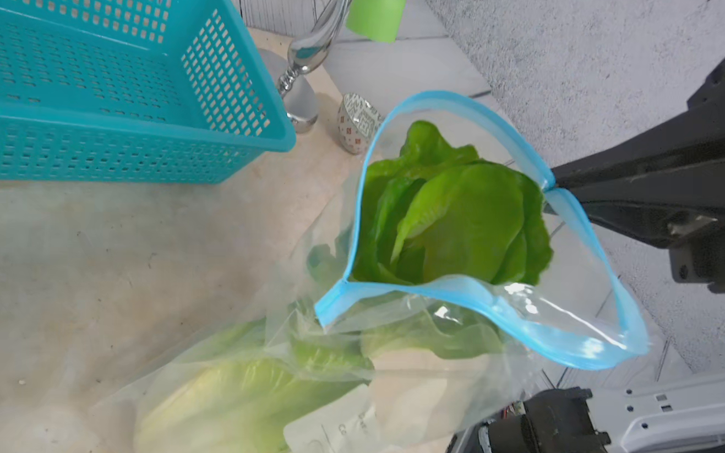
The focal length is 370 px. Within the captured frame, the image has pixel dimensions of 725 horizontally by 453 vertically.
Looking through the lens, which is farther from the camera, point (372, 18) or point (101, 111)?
point (372, 18)

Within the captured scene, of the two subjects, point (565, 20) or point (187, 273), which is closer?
point (187, 273)

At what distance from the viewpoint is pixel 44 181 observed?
27.8 centimetres

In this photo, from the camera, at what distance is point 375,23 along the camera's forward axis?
0.560m

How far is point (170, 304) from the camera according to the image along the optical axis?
0.306 metres

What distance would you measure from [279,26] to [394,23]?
25.8 centimetres

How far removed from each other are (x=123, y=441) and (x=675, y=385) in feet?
1.734

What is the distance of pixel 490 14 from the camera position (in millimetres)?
711

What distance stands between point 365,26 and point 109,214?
42.8 centimetres

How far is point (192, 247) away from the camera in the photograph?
0.350m

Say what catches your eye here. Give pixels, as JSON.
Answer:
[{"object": "zipper bag", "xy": [556, 313]}]

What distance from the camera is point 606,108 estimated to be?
670mm

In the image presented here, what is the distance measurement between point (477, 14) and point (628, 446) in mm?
642

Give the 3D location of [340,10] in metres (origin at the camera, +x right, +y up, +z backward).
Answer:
(-0.034, 0.266, -0.521)

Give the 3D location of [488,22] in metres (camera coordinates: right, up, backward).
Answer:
(0.209, 0.325, -0.715)

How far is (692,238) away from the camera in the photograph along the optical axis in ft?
0.720

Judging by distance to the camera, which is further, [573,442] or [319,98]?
[319,98]

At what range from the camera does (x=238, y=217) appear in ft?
1.360
